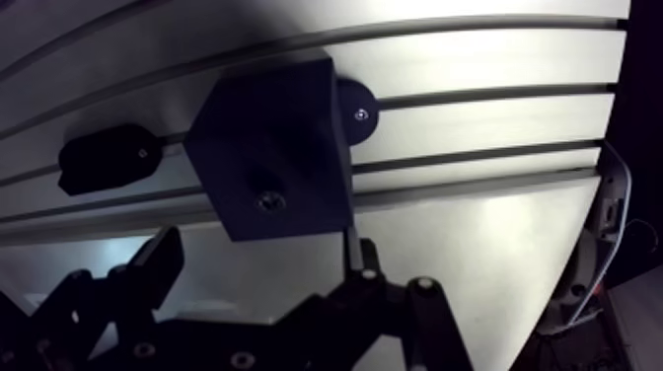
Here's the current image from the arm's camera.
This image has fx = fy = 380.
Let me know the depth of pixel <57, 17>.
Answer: 18.5 cm
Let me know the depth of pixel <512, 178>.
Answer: 27.1 cm
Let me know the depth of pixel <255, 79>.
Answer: 21.2 cm
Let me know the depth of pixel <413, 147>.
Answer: 25.7 cm
